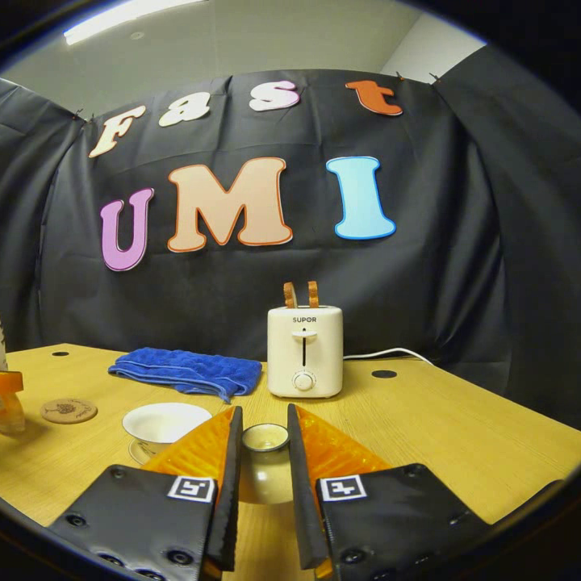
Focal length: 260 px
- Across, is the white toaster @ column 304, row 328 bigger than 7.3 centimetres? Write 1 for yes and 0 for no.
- 1
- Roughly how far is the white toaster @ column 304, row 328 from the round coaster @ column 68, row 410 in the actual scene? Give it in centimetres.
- roughly 41 centimetres
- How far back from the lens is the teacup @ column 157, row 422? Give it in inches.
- I'd say 9 inches.
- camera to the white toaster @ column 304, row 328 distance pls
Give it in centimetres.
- 40 centimetres or so.
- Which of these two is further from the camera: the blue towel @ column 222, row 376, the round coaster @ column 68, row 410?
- It's the blue towel.
